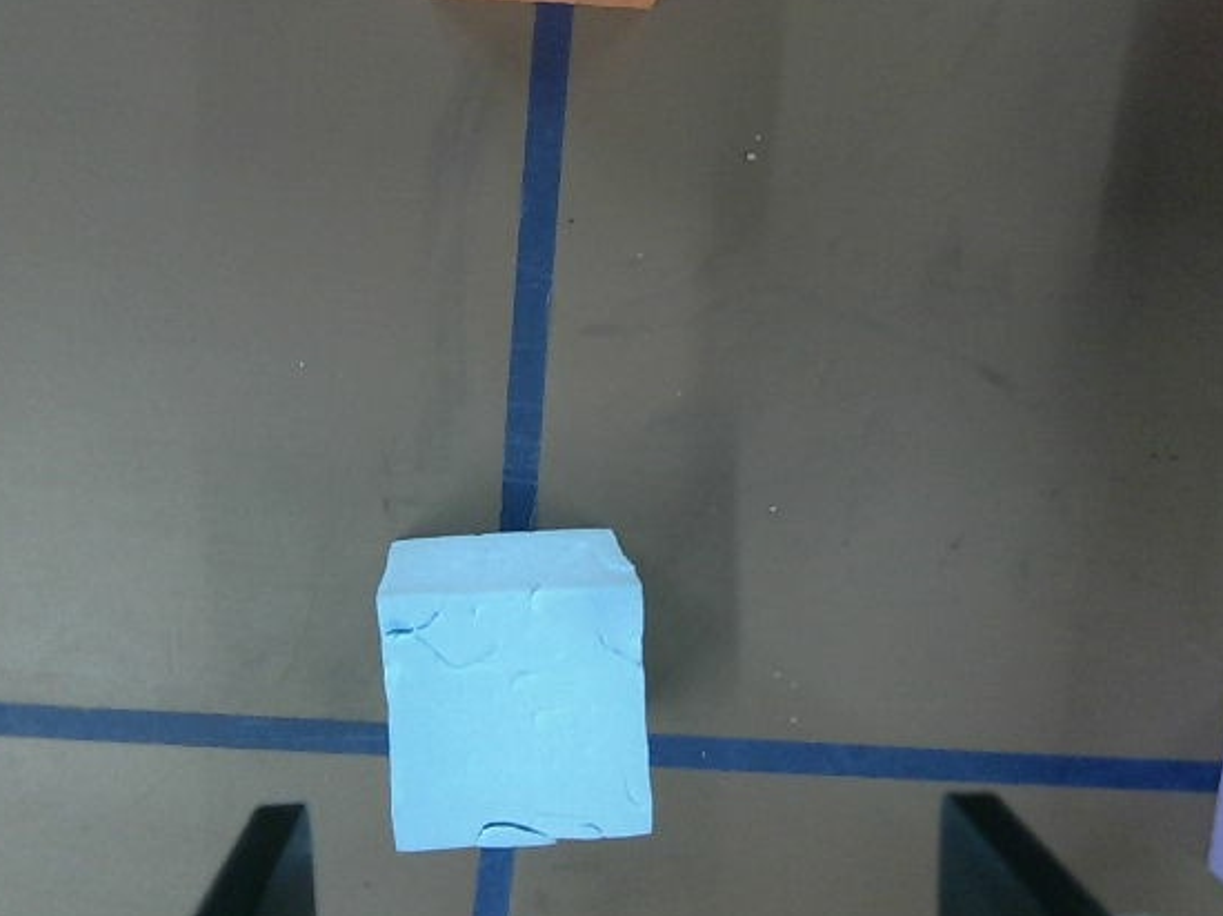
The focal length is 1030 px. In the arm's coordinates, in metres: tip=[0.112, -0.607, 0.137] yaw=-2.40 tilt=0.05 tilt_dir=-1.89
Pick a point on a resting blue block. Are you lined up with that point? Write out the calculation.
Resting blue block: at (510, 632)
Spot straight below the gripper: (585, 686)
Gap right in the picture ~ -0.017 m
Gap up in the picture ~ 0.013 m
Picture right, in the arm's axes = (cos(yaw), sin(yaw)) = (cos(-2.40), sin(-2.40)) = (-0.737, -0.675)
Picture up, in the arm's axes = (-sin(yaw), cos(yaw)) = (0.675, -0.737)
Move = gap right * picture right + gap up * picture up = -0.017 * (-0.737, -0.675) + 0.013 * (0.675, -0.737) = (0.021, 0.002) m
Target = tip + move = (0.112, -0.607) + (0.021, 0.002) = (0.133, -0.605) m
Distance to move = sqrt(0.021**2 + 0.002**2) = 0.021 m
Lined up (within 0.02 m)? 0.021 >= 0.02, so no
